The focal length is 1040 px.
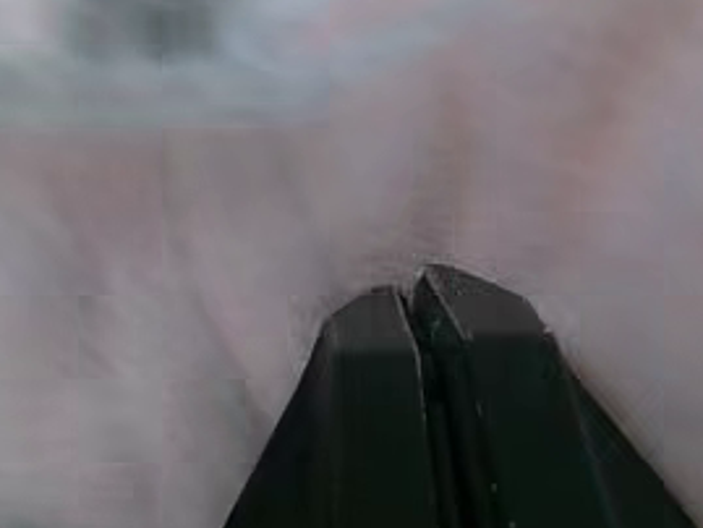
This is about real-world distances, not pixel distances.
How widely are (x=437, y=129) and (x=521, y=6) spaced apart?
16mm

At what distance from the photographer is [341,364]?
0.241ft

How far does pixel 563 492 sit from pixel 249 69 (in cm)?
6.6

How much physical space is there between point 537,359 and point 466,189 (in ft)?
0.10

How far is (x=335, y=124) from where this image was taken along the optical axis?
0.11m

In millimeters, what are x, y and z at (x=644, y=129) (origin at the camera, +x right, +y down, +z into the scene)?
(28, -13, 98)

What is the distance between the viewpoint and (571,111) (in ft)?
0.33

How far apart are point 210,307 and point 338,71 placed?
0.098 ft

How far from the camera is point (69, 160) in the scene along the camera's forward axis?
0.362ft

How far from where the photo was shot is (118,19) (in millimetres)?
126

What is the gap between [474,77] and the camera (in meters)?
0.10

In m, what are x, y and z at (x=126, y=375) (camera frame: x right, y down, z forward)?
(-0.021, 0.011, 0.097)

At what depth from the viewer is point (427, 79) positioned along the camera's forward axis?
10.7cm

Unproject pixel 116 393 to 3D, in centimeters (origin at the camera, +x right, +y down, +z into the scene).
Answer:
(-2.2, 1.2, 9.6)

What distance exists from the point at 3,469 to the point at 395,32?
6.0cm

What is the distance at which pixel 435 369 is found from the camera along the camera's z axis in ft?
0.25

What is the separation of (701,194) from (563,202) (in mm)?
12

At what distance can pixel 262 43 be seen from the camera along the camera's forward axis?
0.12 m
